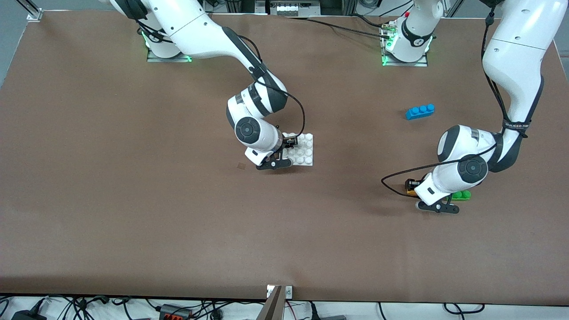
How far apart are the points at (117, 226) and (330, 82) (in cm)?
99.1
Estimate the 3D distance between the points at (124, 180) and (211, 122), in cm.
39.3
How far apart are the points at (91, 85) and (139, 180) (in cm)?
49.9
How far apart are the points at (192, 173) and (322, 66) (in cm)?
70.6
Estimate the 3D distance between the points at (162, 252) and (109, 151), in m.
0.456
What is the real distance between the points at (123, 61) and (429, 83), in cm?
131.6
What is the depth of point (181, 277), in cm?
98.1
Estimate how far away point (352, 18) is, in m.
1.341
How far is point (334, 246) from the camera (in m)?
1.014
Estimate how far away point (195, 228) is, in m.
1.033
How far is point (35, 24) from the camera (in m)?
1.332
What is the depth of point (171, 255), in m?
1.006
